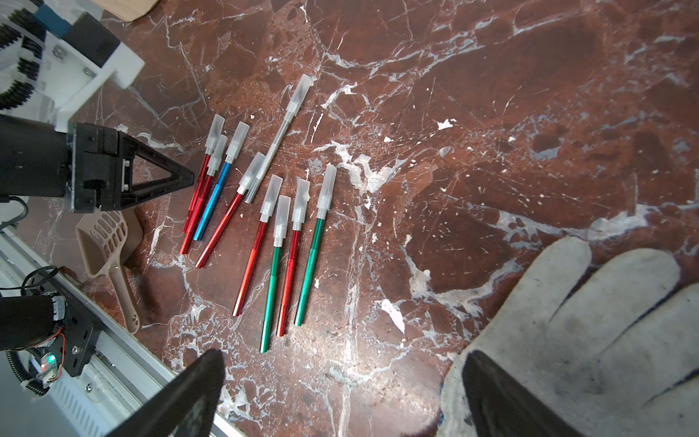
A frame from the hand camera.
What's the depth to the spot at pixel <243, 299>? Roughly 10.0 in.
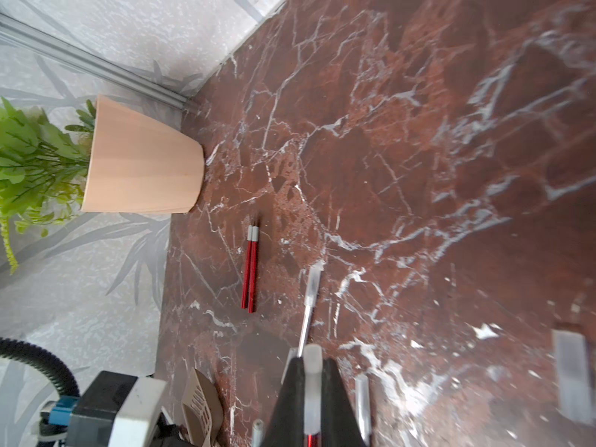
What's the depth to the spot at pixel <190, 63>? Roughly 23.9 in.
